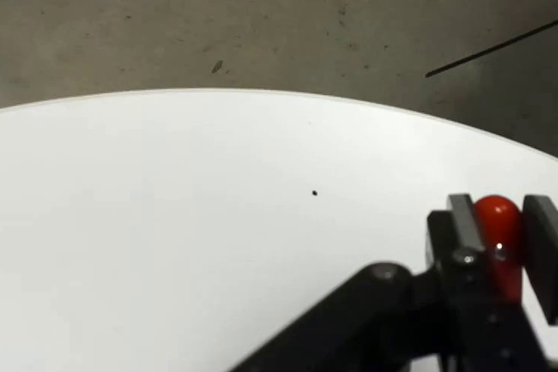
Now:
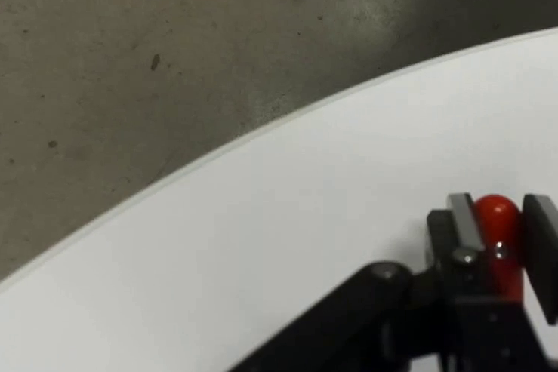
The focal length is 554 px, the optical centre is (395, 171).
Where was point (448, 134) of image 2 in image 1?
[182, 144]
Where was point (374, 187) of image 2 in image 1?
[115, 162]
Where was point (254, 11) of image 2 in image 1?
[312, 46]
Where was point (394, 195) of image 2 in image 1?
[126, 171]
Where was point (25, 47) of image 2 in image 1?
[124, 29]
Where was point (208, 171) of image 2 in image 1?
[13, 120]
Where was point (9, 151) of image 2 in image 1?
hidden
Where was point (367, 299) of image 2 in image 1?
on the gripper
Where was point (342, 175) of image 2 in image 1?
[97, 148]
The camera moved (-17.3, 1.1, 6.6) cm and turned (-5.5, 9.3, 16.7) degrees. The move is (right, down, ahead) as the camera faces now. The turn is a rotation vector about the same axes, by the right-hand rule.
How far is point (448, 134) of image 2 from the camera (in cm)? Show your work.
Match in image 1: (182, 144)
Lens distortion: small
With the camera's turn undone = (182, 144) rotated by (5.5, -9.3, -16.7) degrees = (64, 168)
Shift in x = 64 − 448 = -384 px
Pixels from centre = 64 − 395 = -331 px
Depth = (focal length × move right − pixels from centre × move ahead) ÷ shift = (554 × (-17.3) − (-331) × 6.6) ÷ (-384) = (-9584.2 − (-2184.6)) ÷ (-384) = -7399.6 ÷ (-384) = 19.3 cm
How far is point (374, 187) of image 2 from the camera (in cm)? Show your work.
Match in image 1: (115, 162)
Lens distortion: small
With the camera's turn undone = (115, 162) rotated by (5.5, -9.3, -16.7) degrees = (-5, 209)
Shift in x = -5 − 374 = -379 px
Pixels from centre = -5 − 395 = -400 px
Depth = (focal length × move right − pixels from centre × move ahead) ÷ shift = (554 × (-17.3) − (-400) × 6.6) ÷ (-379) = (-9584.2 − (-2640)) ÷ (-379) = -6944.2 ÷ (-379) = 18.3 cm
